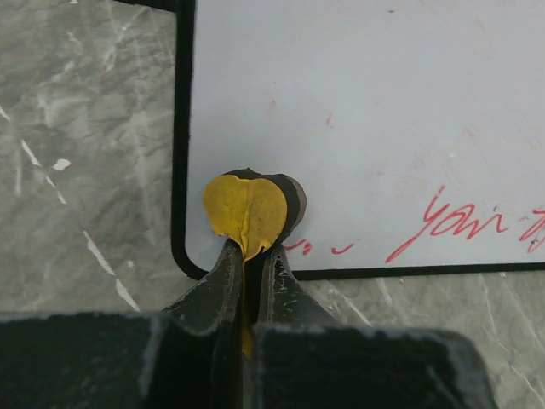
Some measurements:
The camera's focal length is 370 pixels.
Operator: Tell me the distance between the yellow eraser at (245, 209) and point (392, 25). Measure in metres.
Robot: roughly 0.091 m
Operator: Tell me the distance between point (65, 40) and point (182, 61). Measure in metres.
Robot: roughly 0.125 m
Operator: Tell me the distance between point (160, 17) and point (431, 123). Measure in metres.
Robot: roughly 0.186 m
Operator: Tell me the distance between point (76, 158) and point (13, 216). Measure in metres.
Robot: roughly 0.038 m
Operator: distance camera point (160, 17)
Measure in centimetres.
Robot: Point (160, 17) sits about 24.1 cm away.
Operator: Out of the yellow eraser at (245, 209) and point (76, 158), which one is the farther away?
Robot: Point (76, 158), I'd say.
